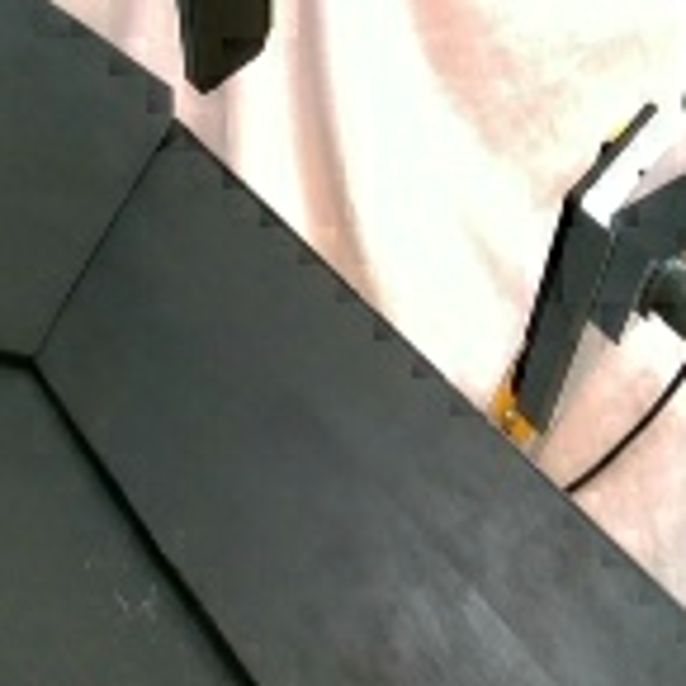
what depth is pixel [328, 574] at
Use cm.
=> approx. 42.5 cm
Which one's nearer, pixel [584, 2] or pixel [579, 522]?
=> pixel [579, 522]
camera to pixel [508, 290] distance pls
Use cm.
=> approx. 60.7 cm
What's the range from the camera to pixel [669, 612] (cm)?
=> approx. 42.4 cm
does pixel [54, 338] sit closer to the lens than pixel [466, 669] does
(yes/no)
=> no
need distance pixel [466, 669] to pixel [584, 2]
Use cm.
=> approx. 44.6 cm
